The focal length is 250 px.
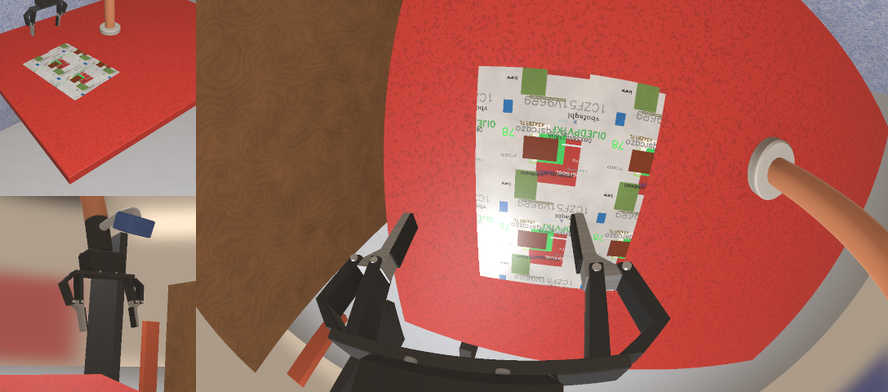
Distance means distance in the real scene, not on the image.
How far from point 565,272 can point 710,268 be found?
243 mm

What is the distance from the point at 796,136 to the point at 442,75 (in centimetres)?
50.0

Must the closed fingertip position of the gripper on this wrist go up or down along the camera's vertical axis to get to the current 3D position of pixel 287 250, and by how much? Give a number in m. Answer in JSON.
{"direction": "down", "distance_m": 0.098}

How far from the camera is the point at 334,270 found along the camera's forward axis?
50.1 cm

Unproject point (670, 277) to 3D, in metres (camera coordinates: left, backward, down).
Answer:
(-0.205, -0.351, 0.130)

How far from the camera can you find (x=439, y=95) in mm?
265

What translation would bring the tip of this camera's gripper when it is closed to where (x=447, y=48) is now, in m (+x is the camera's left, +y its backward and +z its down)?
(0.075, -0.090, -0.183)

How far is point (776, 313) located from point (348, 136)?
3.812ft

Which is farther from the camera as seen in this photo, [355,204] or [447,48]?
[355,204]

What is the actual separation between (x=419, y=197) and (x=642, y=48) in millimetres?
337

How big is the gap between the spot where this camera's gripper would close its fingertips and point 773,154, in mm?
357

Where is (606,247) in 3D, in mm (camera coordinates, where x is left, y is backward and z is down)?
(-88, -333, 70)

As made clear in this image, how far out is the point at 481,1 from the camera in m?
0.216

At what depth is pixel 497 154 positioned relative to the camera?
11.46 inches

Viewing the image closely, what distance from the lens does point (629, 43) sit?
22.6cm

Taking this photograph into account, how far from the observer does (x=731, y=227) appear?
12.06 inches

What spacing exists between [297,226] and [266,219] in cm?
8.9

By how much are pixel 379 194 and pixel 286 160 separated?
1.274 feet

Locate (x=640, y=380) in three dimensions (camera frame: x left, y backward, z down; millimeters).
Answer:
(-845, -1656, 1589)

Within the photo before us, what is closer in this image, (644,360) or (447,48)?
(447,48)

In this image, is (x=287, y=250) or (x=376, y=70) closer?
(x=287, y=250)

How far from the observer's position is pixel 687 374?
5.314 ft

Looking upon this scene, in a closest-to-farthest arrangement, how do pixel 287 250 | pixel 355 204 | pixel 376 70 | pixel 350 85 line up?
pixel 287 250
pixel 350 85
pixel 376 70
pixel 355 204

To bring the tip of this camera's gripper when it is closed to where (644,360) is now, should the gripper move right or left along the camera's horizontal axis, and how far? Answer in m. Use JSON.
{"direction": "right", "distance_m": 0.266}

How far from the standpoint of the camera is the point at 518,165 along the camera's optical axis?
0.966 ft

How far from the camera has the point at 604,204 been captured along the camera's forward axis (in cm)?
30.7

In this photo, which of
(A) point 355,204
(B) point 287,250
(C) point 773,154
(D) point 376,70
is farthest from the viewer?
(A) point 355,204
